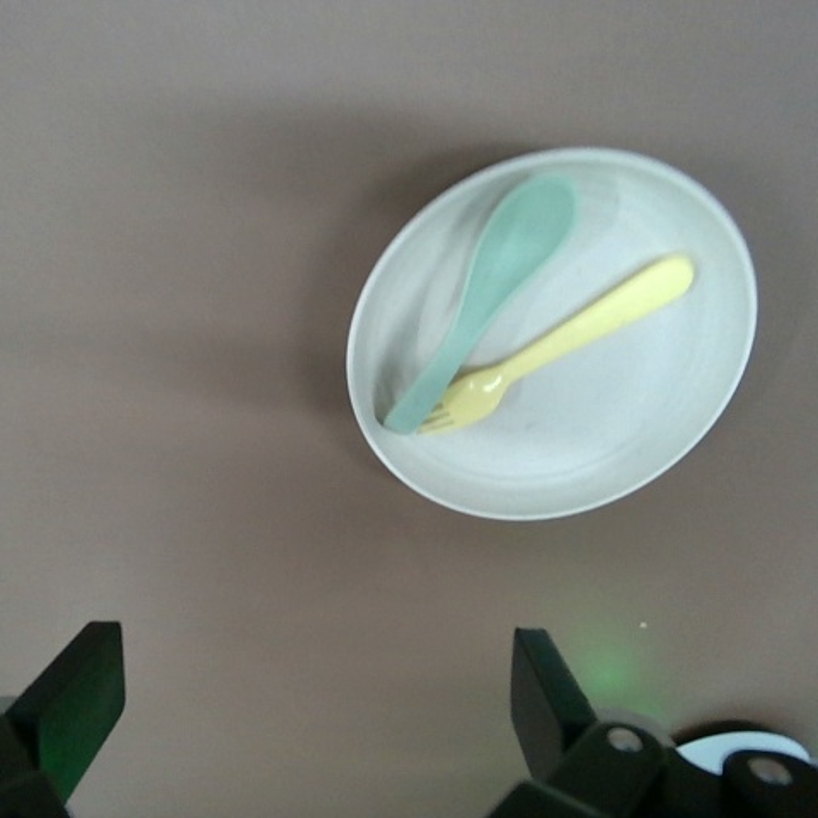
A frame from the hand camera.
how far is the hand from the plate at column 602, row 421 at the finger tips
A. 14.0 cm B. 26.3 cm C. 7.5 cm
B.
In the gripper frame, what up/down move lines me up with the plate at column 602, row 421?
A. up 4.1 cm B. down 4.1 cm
A.
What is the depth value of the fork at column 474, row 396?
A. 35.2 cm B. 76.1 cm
A.
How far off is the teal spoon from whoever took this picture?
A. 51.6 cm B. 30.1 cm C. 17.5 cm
B.
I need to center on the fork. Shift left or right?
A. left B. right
B.
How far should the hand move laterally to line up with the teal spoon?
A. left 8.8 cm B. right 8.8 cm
B.
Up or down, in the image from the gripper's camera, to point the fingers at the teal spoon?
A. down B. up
B.
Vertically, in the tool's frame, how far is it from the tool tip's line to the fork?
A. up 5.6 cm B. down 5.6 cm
A.
